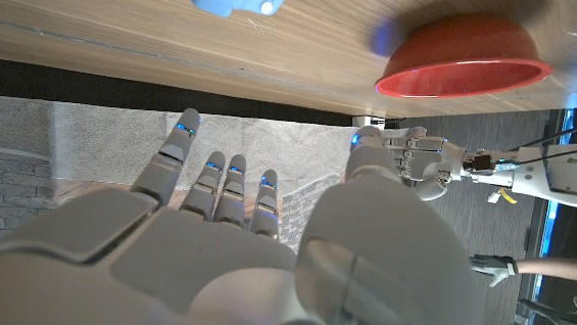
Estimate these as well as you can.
Say how much deeper the spot at x=223, y=103 sits than the spot at x=197, y=51. Use a full sentence.
=> The camera's distance to the spot at x=223, y=103 is greater than its distance to the spot at x=197, y=51 by 0.322 meters.
Say how much deeper the spot at x=256, y=34 sits than the bowl @ x=464, y=61. Use a full sentence.
=> The camera's distance to the spot at x=256, y=34 is greater than its distance to the bowl @ x=464, y=61 by 0.079 meters.
Say how much deeper the spot at x=12, y=53 sits than the spot at x=515, y=29. Use a full sentence.
=> The camera's distance to the spot at x=12, y=53 is greater than its distance to the spot at x=515, y=29 by 0.169 meters.
